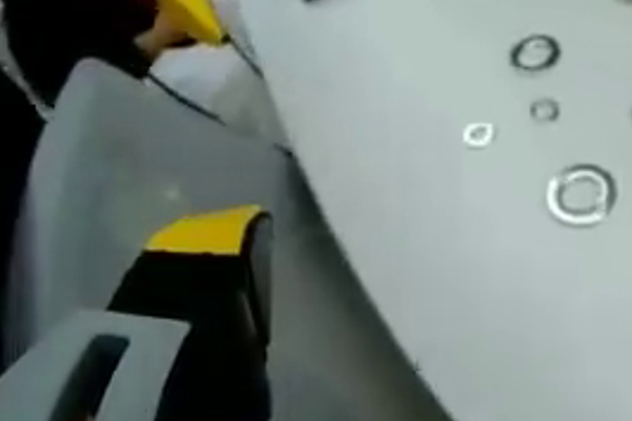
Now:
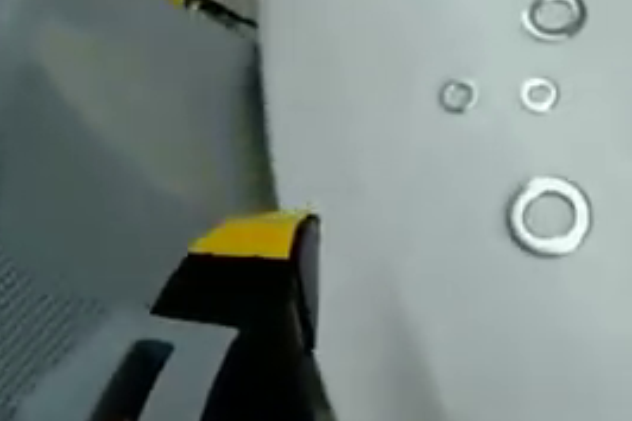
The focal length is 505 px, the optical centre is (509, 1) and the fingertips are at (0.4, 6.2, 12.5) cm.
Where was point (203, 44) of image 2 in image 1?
[244, 157]
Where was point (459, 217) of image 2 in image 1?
[508, 222]
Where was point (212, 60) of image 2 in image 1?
[258, 168]
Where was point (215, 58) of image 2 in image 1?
[258, 168]
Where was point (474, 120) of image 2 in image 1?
[496, 148]
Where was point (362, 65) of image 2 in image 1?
[390, 137]
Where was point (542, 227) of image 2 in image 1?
[577, 205]
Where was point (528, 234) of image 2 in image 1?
[566, 214]
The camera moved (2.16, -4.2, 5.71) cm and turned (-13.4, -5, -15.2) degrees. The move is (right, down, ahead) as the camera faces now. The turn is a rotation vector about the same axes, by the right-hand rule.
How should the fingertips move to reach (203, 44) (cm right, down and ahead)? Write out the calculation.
In image 1: (244, 157)
Lens distortion: large, but it has little effect on this depth
Corrected for the turn = (244, 157) rotated by (13.4, 5, 15.2) degrees = (290, -31)
Parallax in x = 290 − 203 = 87 px
Pixels from centre = 290 − 509 = -219 px
Depth = (focal length × move right − pixels from centre × move ahead) ÷ parallax = (505 × 2.16 − (-219) × 5.71) ÷ 87 = (1090.8 − (-1250.49)) ÷ 87 = 2341.29 ÷ 87 = 26.9 cm
Right of the camera ≈ -18.8 cm
Down from the camera ≈ 2.6 cm
From the fingertips = (right, down, depth) − fingertips = (-18.8, 2.6, 26.9) − (0.4, 6.2, 12.5) = (-19.2, -3.6, 14.4) cm
Between the fingers? no
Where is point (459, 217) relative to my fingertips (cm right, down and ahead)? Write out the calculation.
In image 1: (508, 222)
Lens distortion: large, but it has little effect on this depth
Corrected for the turn = (508, 222) rotated by (13.4, 5, 15.2) degrees = (511, 92)
Parallax in y = 92 − 217 = -125 px
Pixels from centre = 92 − 1 = 91 px
Depth = (focal length × move down − pixels from centre × move ahead) ÷ parallax = (505 × (-4.2) − 91 × 5.71) ÷ (-125) = (-2121 − 519.61) ÷ (-125) = -2640.61 ÷ (-125) = 21.1 cm
Right of the camera ≈ -2.2 cm
Down from the camera ≈ 9.7 cm
From the fingertips = (right, down, depth) − fingertips = (-2.2, 9.7, 21.1) − (0.4, 6.2, 12.5) = (-2.6, 3.5, 8.6) cm
Between the fingers? no
